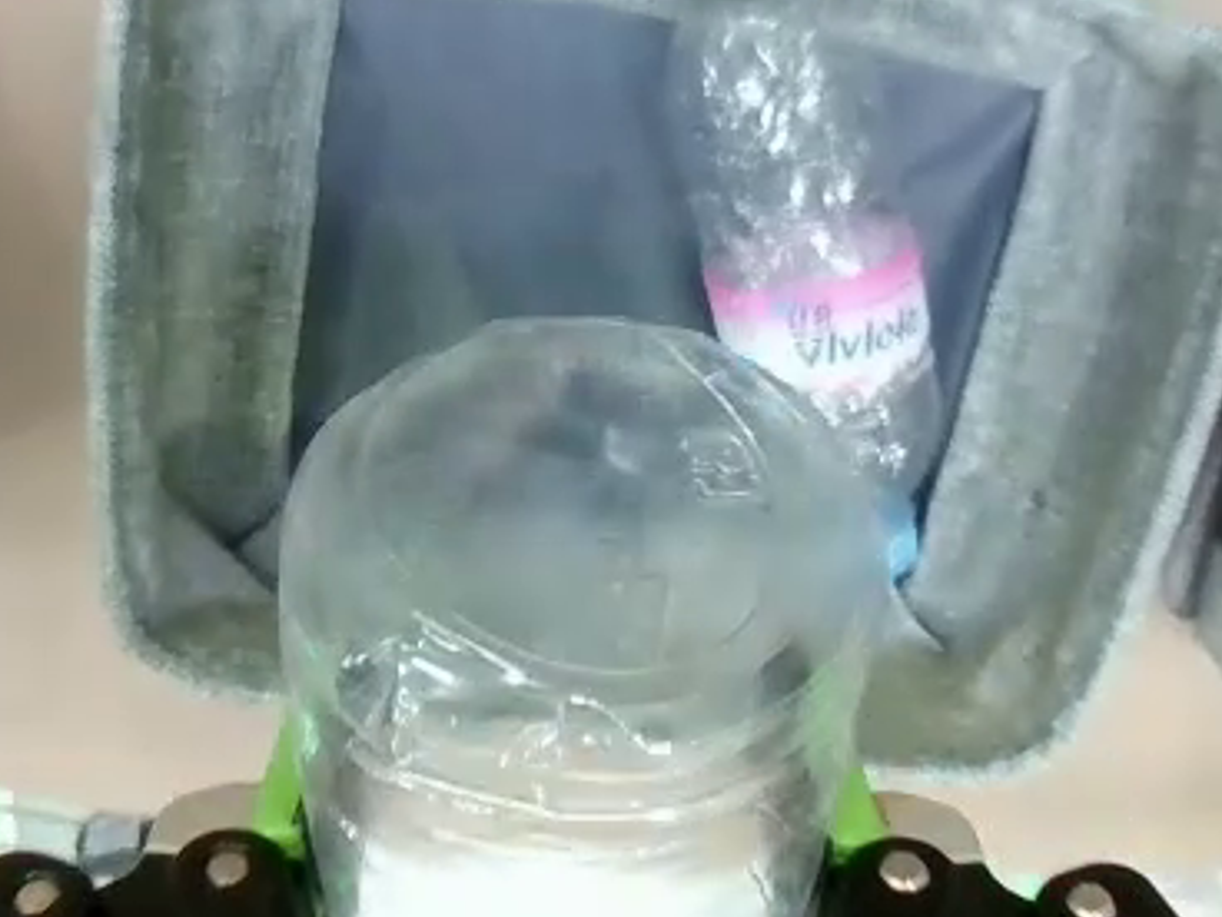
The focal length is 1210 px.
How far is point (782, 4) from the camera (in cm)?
31.6
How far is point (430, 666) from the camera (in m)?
0.099
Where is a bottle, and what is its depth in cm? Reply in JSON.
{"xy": [805, 244], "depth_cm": 30.0}
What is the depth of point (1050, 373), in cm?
35.2
